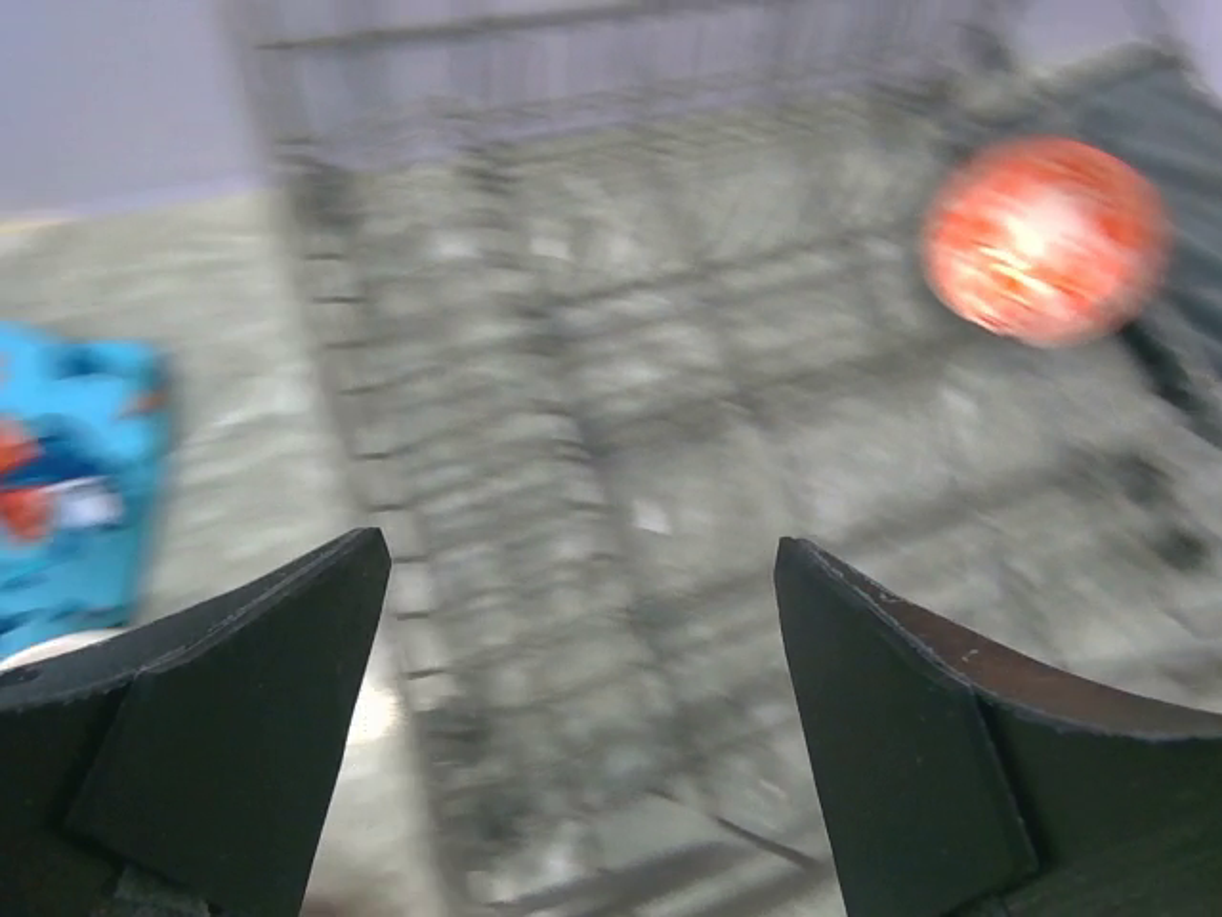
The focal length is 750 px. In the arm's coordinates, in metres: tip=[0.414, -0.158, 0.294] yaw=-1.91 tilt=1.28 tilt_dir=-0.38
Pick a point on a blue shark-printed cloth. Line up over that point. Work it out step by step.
Blue shark-printed cloth: pixel (83, 402)
Spot straight below the gripper: (523, 691)
Error right in the image ≈ -0.238 m
Error up in the image ≈ 0.133 m
Image right, in the arm's axes = (cos(yaw), sin(yaw)) = (cos(-1.91), sin(-1.91)) = (-0.333, -0.943)
Image up, in the arm's axes = (-sin(yaw), cos(yaw)) = (0.943, -0.333)
Move = error right × image right + error up × image up = -0.238 × (-0.333, -0.943) + 0.133 × (0.943, -0.333) = (0.205, 0.180) m
Target = tip + move = (0.414, -0.158) + (0.205, 0.180) = (0.619, 0.022) m
Distance to move = √(0.205² + 0.180²) = 0.273 m
Lined up before moving (within 0.02 m)? 0.273 ≥ 0.02, so no
